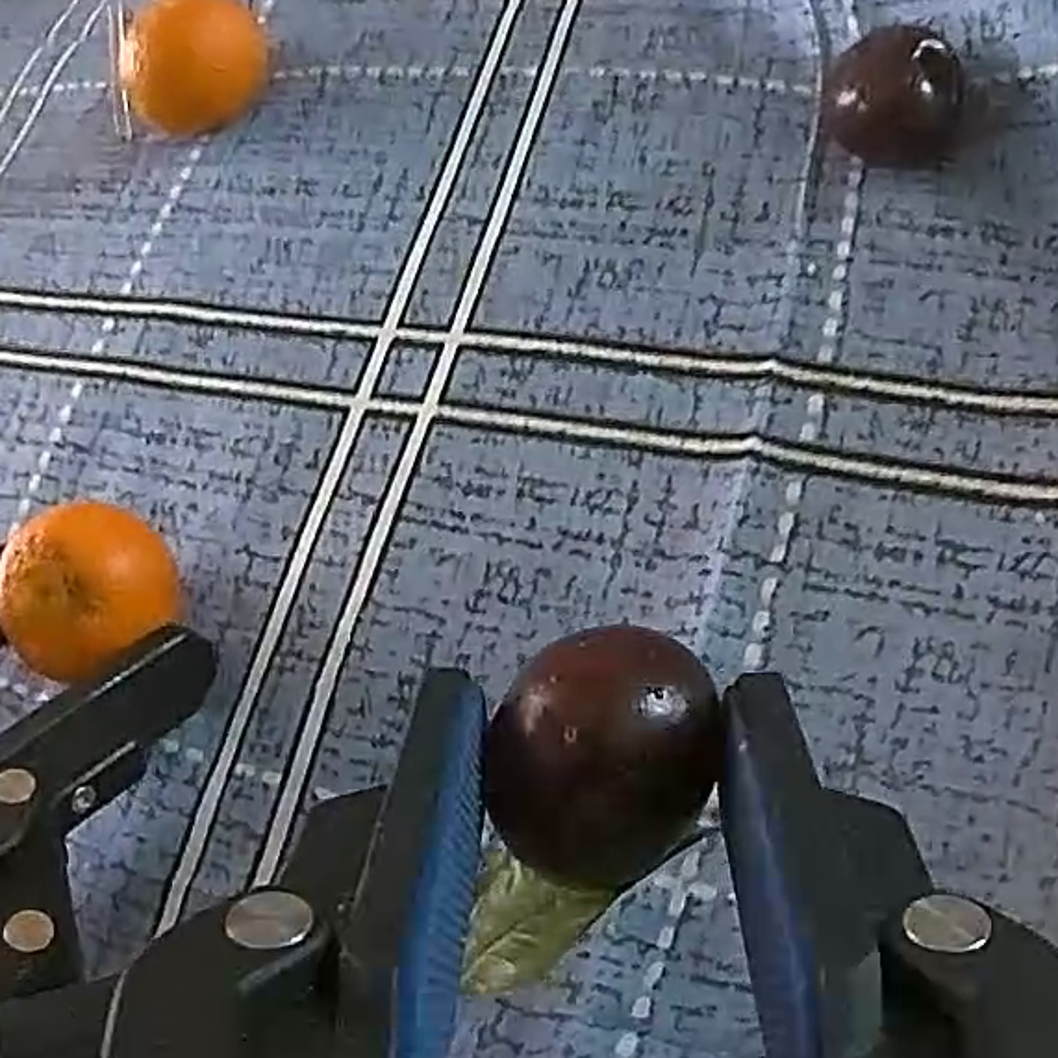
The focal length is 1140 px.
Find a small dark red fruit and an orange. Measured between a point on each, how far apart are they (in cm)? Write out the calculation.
Small dark red fruit: at (610, 730), depth ≈ 11.0 cm
Orange: at (86, 580), depth ≈ 17.9 cm
Difference across the image ≈ 8.7 cm
Depth difference = 17.9 − 11.0 = 6.9 cm
Total distance = √(difference across the image² + depth difference²) = √(8.7² + 6.9²) = 11.1 cm
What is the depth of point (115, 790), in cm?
16.6
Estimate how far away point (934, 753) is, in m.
0.157
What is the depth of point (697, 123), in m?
0.229
